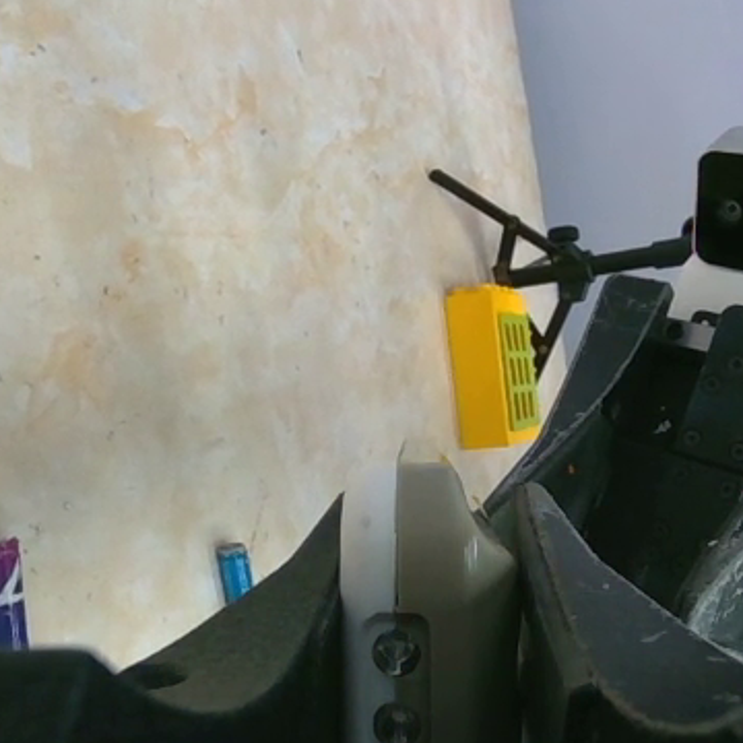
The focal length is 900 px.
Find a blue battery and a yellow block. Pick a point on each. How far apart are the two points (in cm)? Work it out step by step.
Blue battery: at (234, 556), depth ≈ 33.6 cm
Yellow block: at (483, 308), depth ≈ 55.2 cm
Offset in the image plane ≈ 15.3 cm
Depth offset = 55.2 - 33.6 = 21.6 cm
Straight-line distance = √(offset in the image plane² + depth offset²) = √(15.3² + 21.6²) = 26.5 cm
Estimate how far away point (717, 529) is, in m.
0.261
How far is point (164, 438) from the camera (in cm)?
31.6
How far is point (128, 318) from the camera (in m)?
0.307
